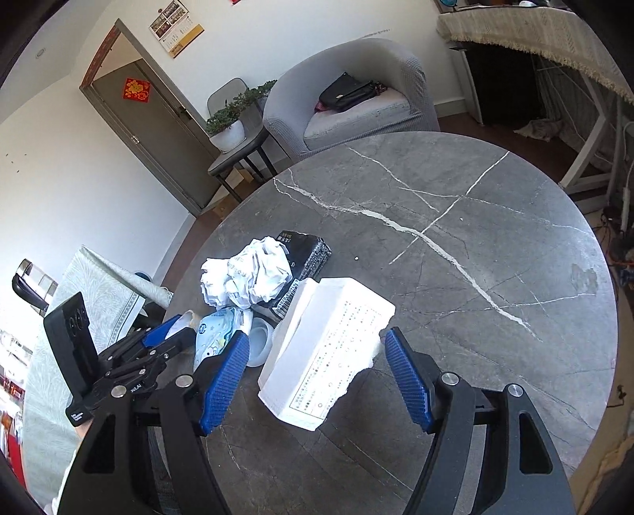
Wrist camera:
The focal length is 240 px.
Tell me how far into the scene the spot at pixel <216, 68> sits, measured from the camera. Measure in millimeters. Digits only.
1103

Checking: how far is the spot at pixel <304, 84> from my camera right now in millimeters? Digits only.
1051

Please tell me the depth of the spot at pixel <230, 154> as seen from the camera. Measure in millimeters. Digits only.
1233

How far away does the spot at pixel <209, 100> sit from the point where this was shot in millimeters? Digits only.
1278

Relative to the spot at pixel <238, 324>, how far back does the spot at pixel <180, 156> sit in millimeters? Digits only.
1912

